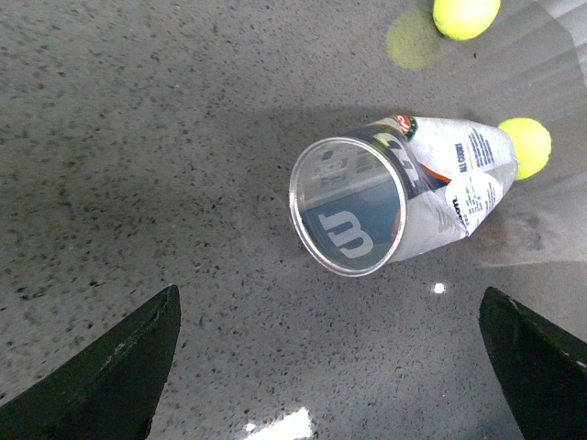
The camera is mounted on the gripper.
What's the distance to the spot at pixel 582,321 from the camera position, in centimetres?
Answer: 55.3
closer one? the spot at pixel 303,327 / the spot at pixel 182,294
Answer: spot at pixel 182,294
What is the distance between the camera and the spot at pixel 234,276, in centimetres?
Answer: 19.1
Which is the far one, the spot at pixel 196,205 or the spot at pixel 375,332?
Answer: spot at pixel 375,332
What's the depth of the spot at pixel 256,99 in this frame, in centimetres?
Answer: 22.5
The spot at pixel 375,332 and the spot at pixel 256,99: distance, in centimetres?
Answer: 17.3
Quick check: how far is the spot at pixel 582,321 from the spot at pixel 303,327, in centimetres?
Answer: 55.9
